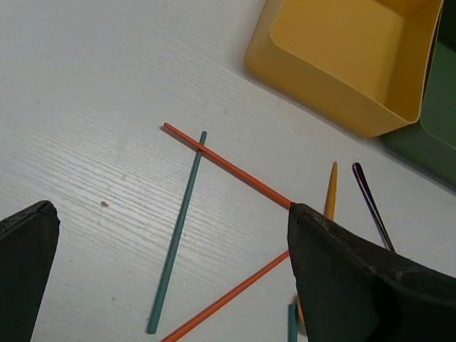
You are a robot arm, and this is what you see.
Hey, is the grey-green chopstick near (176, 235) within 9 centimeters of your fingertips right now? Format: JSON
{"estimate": false}

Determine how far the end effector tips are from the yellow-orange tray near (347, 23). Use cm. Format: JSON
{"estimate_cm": 44.1}

